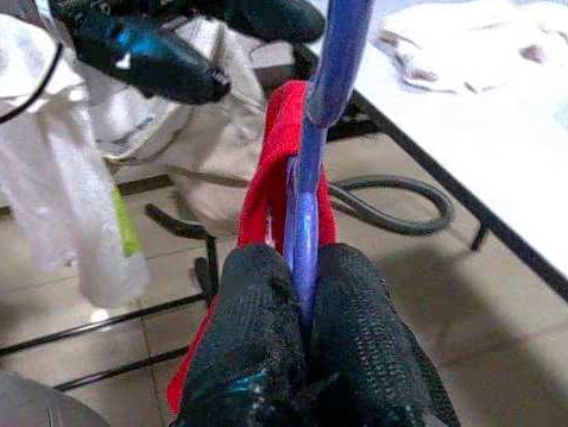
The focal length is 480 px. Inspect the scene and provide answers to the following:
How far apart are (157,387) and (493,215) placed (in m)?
0.868

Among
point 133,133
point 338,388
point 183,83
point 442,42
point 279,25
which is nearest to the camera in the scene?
point 338,388

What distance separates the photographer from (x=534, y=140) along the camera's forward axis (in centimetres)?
46.0

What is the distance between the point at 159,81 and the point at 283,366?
15.9 centimetres

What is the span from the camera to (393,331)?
0.215ft

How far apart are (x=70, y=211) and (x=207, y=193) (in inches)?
8.90

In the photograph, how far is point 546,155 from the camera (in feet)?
1.450

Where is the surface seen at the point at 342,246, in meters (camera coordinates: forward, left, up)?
(0.088, -0.011, -0.006)

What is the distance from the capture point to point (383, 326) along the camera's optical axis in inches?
2.60

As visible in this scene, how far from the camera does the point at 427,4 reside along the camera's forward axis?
70.2cm

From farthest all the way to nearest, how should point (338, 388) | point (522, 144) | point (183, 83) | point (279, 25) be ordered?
point (522, 144), point (279, 25), point (183, 83), point (338, 388)

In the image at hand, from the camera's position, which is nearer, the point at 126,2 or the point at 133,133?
the point at 126,2

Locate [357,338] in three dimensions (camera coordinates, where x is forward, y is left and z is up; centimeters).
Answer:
(6.4, -1.0, -1.7)

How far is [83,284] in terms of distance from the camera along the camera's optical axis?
0.794m

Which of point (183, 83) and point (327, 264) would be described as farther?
point (183, 83)

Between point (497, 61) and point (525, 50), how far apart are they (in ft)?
0.125

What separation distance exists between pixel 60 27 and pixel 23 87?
44.9 cm

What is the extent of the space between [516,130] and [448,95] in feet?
0.281

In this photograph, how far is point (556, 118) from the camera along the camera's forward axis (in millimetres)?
496

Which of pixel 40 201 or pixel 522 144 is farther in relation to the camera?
pixel 40 201

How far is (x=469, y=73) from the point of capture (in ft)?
1.773

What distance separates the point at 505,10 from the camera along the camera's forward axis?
2.305 feet

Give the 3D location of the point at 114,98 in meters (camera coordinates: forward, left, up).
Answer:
(0.765, 0.276, 0.186)
